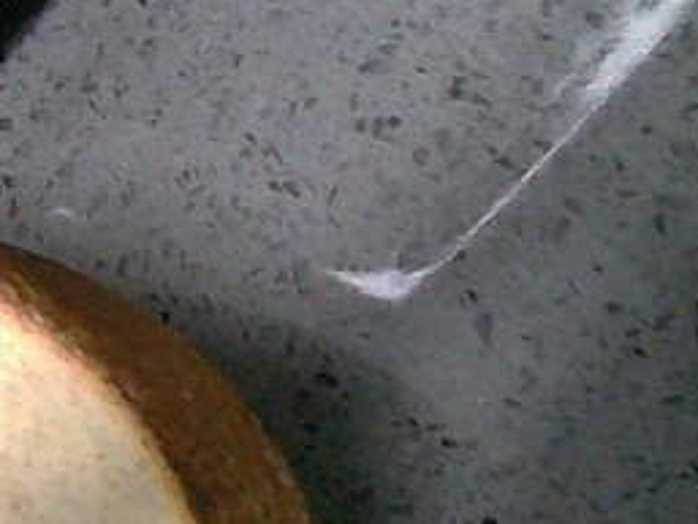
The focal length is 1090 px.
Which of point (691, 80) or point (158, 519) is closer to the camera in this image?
point (158, 519)

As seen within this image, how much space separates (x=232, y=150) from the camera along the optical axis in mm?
144

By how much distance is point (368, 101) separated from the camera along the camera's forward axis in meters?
0.137

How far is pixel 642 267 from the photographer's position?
119mm

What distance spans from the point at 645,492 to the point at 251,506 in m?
0.044

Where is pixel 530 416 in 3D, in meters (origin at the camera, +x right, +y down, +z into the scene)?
(0.019, 0.017, 0.121)

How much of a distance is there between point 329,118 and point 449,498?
1.94 inches

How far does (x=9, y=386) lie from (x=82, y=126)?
0.061m

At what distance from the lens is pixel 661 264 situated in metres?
0.119

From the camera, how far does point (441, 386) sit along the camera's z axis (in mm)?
126

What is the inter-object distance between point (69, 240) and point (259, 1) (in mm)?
43

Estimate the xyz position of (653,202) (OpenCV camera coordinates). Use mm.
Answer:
(32, -6, 120)

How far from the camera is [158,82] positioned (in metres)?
0.152

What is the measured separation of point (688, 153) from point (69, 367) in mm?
68

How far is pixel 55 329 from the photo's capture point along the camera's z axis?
3.99 inches

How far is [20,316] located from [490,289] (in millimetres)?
53

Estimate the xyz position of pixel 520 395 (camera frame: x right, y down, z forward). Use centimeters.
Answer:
(1.8, 1.5, 12.2)

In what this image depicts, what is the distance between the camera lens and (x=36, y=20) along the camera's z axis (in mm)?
165

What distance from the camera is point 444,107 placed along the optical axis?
13.2 centimetres
